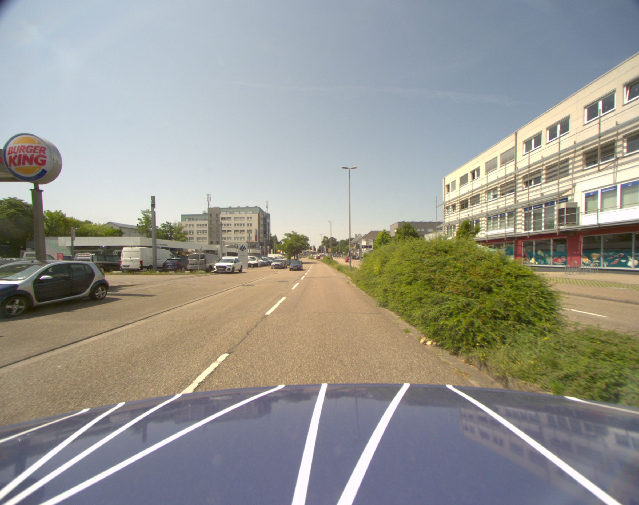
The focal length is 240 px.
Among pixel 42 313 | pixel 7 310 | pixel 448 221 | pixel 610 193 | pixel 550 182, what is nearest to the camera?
pixel 7 310

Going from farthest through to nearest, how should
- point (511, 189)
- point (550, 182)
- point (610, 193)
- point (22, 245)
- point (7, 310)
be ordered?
1. point (22, 245)
2. point (511, 189)
3. point (550, 182)
4. point (610, 193)
5. point (7, 310)

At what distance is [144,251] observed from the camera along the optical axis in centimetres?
2340

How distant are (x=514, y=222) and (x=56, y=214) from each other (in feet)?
325

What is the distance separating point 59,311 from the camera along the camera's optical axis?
7.91 meters

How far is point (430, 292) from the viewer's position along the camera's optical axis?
451 cm

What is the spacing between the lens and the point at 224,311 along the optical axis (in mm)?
8182

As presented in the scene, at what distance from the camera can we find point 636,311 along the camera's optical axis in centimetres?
761

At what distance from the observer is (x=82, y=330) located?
6.10m

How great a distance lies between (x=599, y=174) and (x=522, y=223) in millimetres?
7127

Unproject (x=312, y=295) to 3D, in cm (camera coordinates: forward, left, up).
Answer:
(1100, 31, -198)

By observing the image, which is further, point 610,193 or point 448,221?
point 448,221

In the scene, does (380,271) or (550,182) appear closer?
(380,271)

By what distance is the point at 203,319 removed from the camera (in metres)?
7.09

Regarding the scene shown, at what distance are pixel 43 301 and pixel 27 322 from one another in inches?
28.7

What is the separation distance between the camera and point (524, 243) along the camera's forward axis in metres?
23.7

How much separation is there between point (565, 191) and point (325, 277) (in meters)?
20.3

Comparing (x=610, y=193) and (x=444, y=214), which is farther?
(x=444, y=214)

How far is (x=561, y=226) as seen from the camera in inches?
736

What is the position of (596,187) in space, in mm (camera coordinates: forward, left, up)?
(17403, -20123, 4654)

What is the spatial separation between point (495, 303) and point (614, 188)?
2219cm

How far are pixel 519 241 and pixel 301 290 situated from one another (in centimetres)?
2403

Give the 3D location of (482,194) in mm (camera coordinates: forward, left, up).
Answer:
(29814, -20126, 7102)
